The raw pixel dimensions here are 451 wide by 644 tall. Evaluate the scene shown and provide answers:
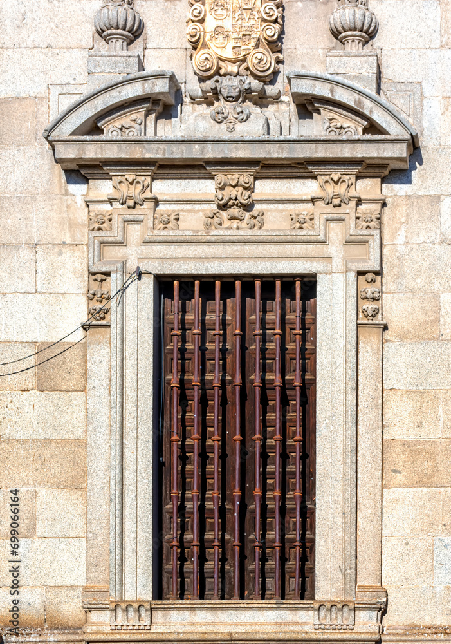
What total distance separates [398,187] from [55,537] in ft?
14.6

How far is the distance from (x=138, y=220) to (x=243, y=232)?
37.8 inches

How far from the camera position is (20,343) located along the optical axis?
19.7m

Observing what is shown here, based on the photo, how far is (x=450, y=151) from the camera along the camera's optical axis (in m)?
19.6

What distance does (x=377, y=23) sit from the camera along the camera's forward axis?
19.7 m

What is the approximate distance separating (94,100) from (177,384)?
2.64 m

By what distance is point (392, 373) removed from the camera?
762 inches

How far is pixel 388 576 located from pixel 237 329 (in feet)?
8.50

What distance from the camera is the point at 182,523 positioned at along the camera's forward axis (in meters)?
19.6

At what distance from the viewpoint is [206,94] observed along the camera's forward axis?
1975cm

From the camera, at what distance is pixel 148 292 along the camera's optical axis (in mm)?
19437

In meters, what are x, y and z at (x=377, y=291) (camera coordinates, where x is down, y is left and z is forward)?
(-0.27, -1.37, 19.31)

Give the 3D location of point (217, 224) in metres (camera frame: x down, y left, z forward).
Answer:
(-0.88, 0.07, 19.56)

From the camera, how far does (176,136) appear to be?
63.0 ft

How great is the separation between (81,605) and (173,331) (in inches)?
102

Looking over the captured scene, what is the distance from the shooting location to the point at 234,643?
19.0 metres

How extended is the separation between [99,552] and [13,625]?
104 cm

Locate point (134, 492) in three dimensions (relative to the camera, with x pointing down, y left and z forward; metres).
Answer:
(1.52, 0.81, 19.17)
